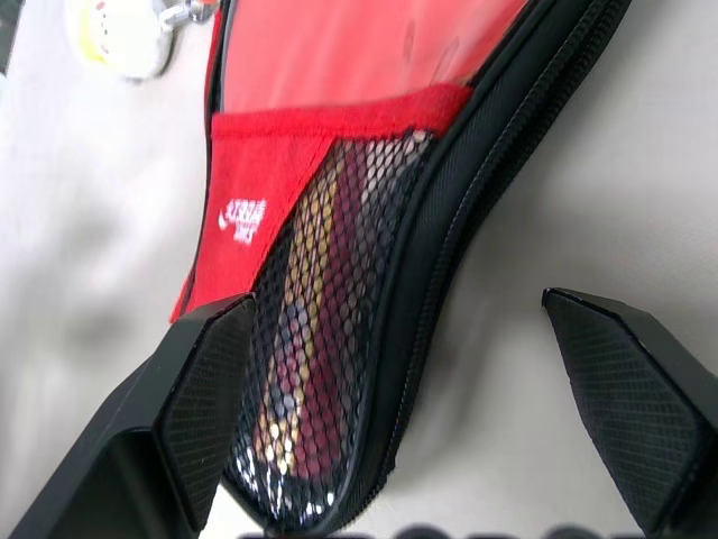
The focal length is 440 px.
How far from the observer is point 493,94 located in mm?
96

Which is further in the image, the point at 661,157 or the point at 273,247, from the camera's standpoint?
the point at 273,247

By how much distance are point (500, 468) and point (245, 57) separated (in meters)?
0.17

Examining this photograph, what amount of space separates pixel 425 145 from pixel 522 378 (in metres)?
0.06

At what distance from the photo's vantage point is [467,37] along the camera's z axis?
0.10m

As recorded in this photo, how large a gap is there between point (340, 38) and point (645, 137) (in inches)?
3.73

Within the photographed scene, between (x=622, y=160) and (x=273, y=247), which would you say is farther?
(x=273, y=247)

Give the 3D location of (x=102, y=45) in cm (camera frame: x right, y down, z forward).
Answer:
(-15.4, -13.7, 26.8)

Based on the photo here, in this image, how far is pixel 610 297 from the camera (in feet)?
0.32

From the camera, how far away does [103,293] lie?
0.27m

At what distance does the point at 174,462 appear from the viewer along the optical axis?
0.06m

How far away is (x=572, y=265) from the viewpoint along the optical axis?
0.328 ft

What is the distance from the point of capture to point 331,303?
0.373 ft

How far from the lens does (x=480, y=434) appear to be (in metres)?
0.11

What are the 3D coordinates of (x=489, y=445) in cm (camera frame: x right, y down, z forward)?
(3.2, 4.2, 10.4)

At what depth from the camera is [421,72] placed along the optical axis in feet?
0.38

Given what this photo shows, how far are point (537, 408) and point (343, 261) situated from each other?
5.7 centimetres

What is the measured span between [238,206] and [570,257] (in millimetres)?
110

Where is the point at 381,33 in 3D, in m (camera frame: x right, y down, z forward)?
(0.008, -0.070, 0.131)
